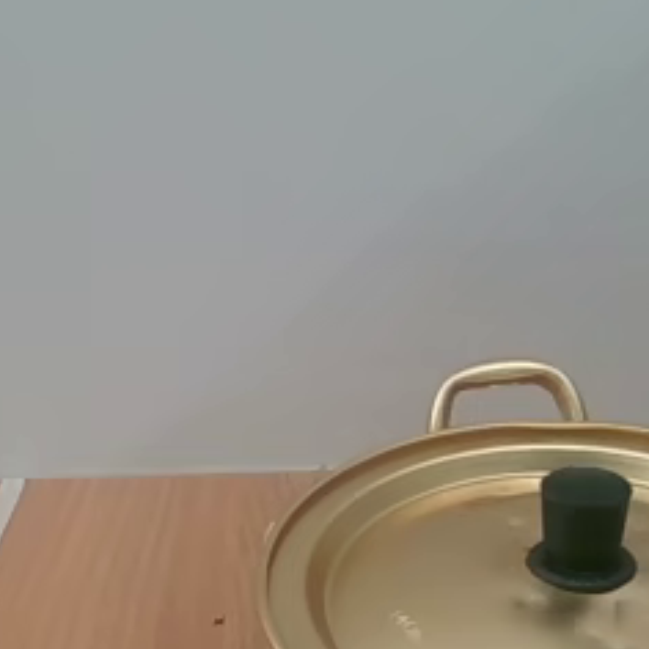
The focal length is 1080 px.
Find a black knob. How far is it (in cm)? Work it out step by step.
Pixel: (581, 559)
Opposite edges: (583, 468), (583, 592)
Size in the image = 592 - 468 = 124 px
True size: about 3.1 cm
Distance = focal length * true size / size in the image = 1080 * 3.1 / 124 = 27.0 cm
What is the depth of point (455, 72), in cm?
40.9
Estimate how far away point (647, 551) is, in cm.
28.4
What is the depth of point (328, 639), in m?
0.27
